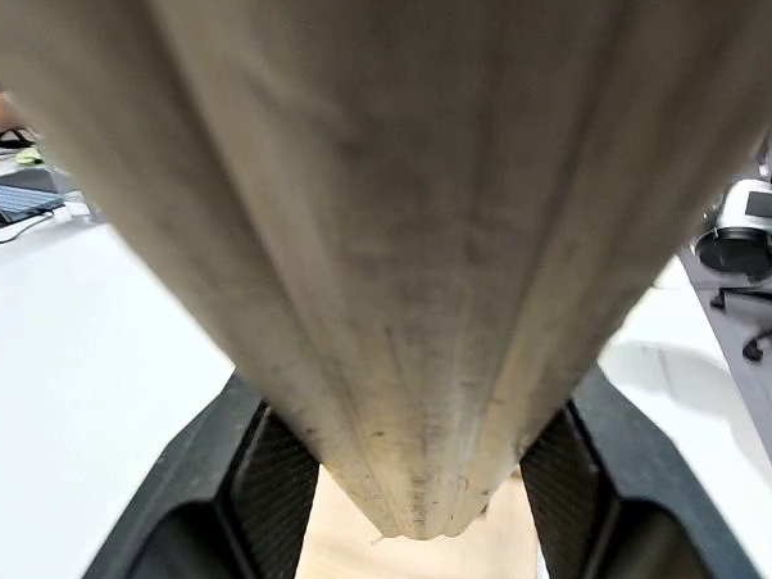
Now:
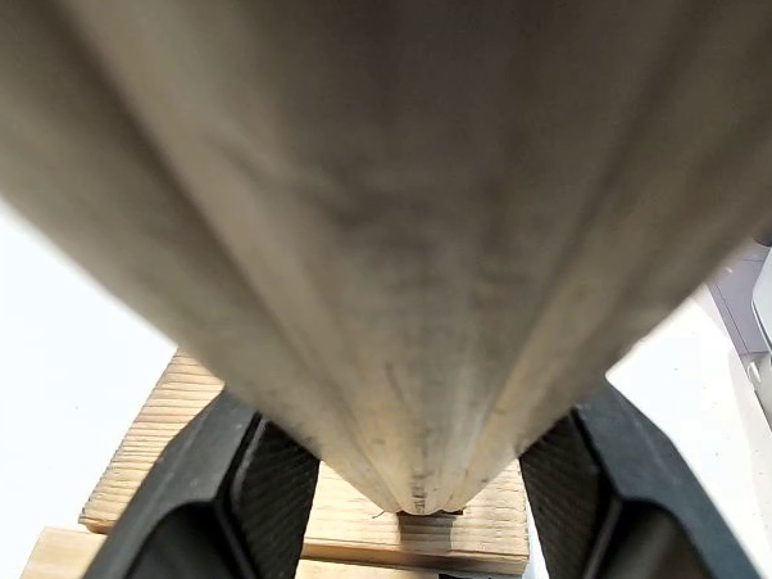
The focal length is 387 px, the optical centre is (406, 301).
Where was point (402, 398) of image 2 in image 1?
moved
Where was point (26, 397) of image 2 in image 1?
[80, 467]
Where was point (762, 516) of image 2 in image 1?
out of view
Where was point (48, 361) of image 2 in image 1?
[106, 433]
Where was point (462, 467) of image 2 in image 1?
on the gripper
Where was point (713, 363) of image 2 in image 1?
[761, 532]
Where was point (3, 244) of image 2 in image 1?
[92, 314]
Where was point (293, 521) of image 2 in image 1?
on the gripper
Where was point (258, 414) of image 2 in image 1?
on the gripper
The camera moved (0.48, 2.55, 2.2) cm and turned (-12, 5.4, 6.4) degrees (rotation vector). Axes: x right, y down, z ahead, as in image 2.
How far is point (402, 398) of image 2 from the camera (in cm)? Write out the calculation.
Match in image 1: it moved, so can't triangulate
Depth by eye ≈ 5.6 cm
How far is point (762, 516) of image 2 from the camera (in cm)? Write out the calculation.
Match in image 1: out of view, so can't triangulate
Depth by eye ≈ 20.7 cm
